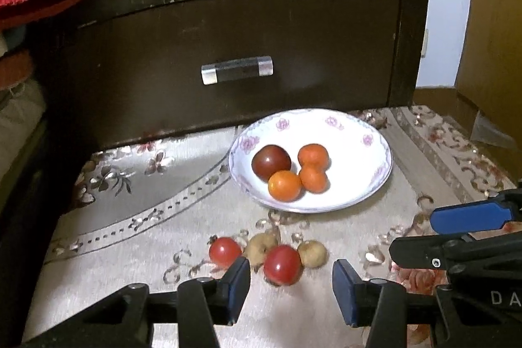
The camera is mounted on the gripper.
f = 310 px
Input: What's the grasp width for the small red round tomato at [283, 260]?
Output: 3 cm
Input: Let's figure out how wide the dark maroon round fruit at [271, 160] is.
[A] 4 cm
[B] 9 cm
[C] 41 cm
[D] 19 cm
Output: A
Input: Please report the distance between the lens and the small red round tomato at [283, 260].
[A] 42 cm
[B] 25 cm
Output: B
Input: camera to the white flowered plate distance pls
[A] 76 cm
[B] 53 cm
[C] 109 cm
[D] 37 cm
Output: D
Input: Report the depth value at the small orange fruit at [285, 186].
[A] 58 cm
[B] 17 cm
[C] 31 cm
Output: C
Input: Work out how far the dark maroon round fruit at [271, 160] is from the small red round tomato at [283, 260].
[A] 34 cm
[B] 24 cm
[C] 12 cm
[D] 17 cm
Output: C
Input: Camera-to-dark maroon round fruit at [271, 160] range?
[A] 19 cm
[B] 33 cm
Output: B
